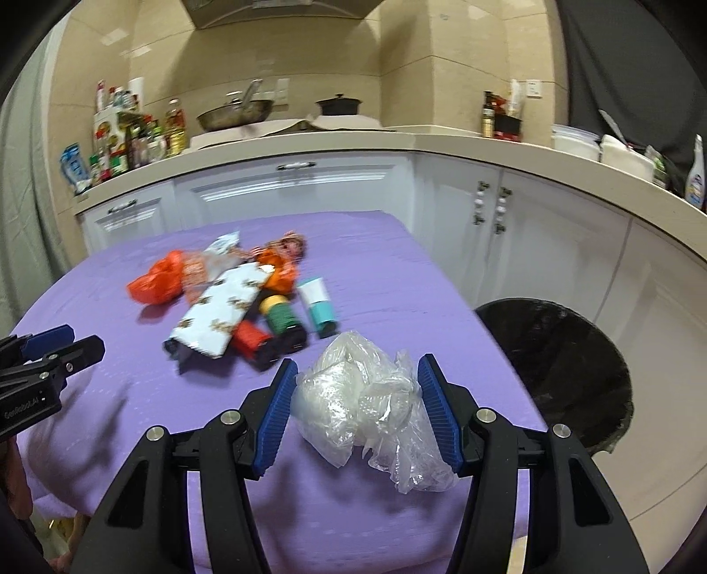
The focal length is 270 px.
[INFO] pixel [373, 364] camera distance (cm): 11.5
[INFO] closest between pixel [242, 78] and pixel [514, 235]: pixel [514, 235]
[INFO] pixel [465, 358] depth (from camera) (cm): 18.9
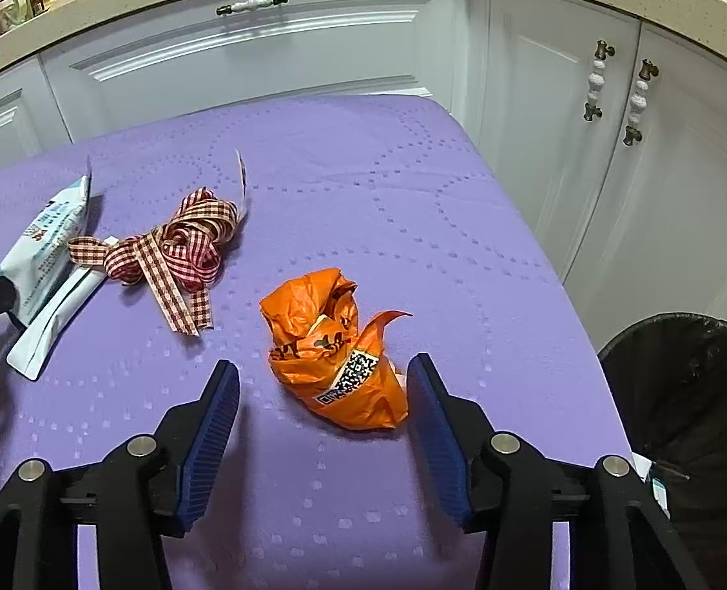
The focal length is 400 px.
[INFO] pixel [323, 85] camera distance (cm): 66.0
[INFO] closest between pixel [78, 242] and pixel [113, 441]: pixel [113, 441]
[INFO] pixel [344, 9] depth (from camera) (cm): 56.7
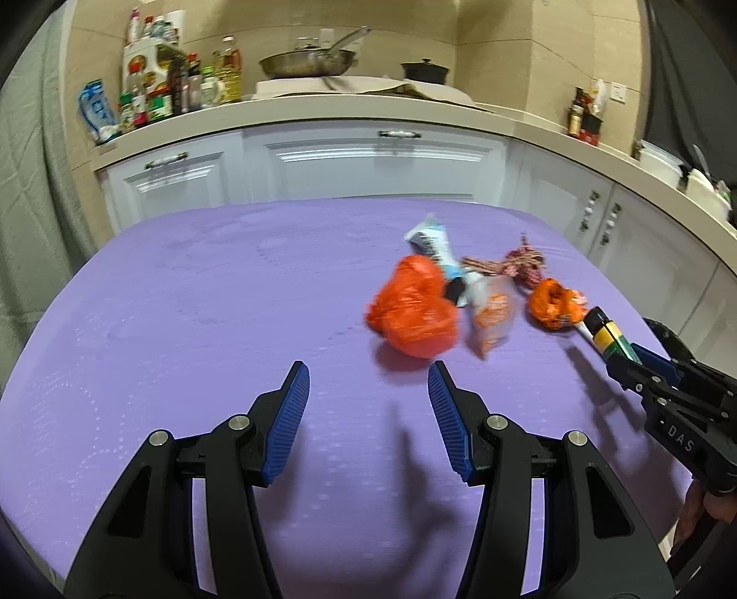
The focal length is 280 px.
[INFO] pixel [471, 160] camera distance (cm): 77.8
[INFO] closest between pixel [165, 393] and pixel [328, 253]: pixel [165, 393]
[INFO] pixel [402, 359] depth (from camera) (cm): 19.6
